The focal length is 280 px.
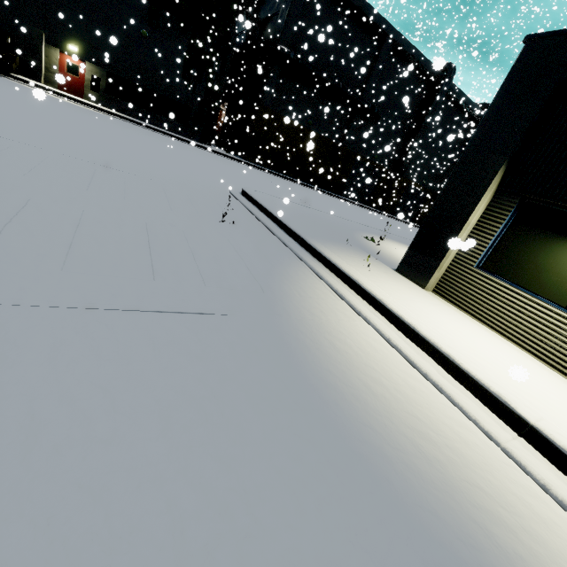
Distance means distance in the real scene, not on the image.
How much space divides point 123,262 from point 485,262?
6389 millimetres

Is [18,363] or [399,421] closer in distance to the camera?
[18,363]

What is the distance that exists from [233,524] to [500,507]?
2057 millimetres

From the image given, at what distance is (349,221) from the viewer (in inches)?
527

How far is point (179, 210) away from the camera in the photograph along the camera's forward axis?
5.86 meters

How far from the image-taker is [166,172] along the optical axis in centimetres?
907

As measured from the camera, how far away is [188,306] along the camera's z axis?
9.65ft

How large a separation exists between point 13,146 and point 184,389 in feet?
22.4

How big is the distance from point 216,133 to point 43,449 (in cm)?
4565

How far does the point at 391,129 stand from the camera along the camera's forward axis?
33.1 metres

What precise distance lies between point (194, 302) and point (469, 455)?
2.96 m

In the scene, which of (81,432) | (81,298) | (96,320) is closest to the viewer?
(81,432)

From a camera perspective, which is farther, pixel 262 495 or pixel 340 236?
pixel 340 236

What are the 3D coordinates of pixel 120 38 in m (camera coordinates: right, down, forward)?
(-11.47, -17.19, 19.89)

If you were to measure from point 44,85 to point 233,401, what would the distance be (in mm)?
27042

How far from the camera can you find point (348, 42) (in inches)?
1043

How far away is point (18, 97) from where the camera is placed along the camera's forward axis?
11836 millimetres

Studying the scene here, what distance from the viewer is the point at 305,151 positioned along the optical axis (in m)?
30.0

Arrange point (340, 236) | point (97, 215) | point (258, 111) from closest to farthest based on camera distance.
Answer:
point (97, 215) < point (340, 236) < point (258, 111)

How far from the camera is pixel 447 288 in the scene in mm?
6145

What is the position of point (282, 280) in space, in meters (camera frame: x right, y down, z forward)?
(-0.02, -0.05, 4.52)

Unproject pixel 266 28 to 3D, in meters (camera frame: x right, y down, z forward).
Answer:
(-1.71, -25.23, 28.08)
